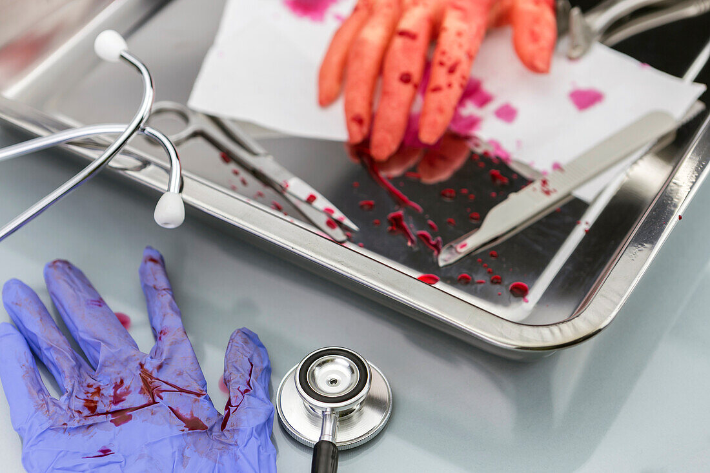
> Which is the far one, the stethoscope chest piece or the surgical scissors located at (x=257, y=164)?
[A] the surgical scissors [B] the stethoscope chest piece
A
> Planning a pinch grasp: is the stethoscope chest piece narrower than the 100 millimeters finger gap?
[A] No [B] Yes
B
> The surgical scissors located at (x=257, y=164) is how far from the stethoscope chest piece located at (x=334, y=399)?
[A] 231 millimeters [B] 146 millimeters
B
